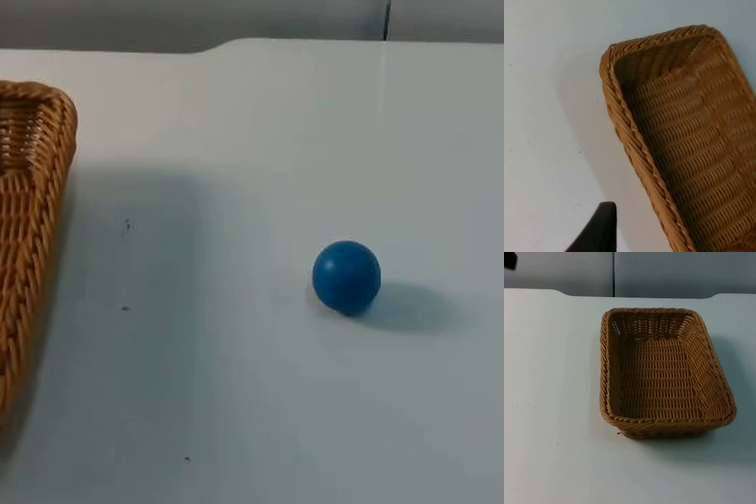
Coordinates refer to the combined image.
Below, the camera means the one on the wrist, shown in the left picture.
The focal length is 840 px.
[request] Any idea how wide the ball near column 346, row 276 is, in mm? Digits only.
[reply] 41
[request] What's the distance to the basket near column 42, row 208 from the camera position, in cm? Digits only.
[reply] 52.5
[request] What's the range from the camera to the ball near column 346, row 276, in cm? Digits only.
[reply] 50.3
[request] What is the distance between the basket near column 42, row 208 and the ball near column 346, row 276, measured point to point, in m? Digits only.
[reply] 0.193
